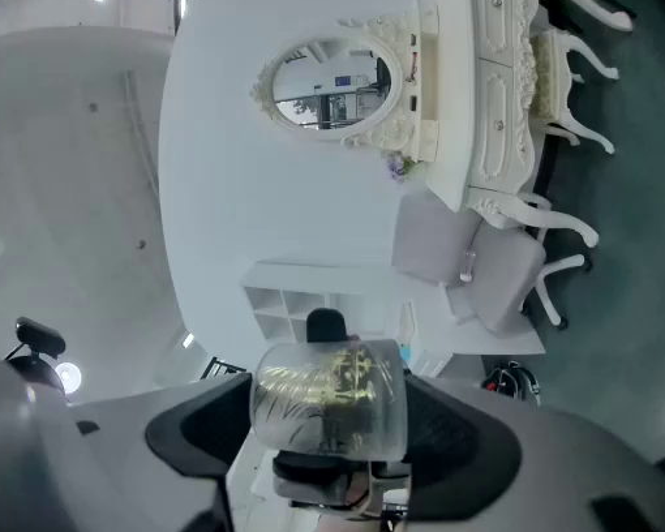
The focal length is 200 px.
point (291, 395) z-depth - 0.065 meters
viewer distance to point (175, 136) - 0.969 meters
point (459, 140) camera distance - 0.500 meters
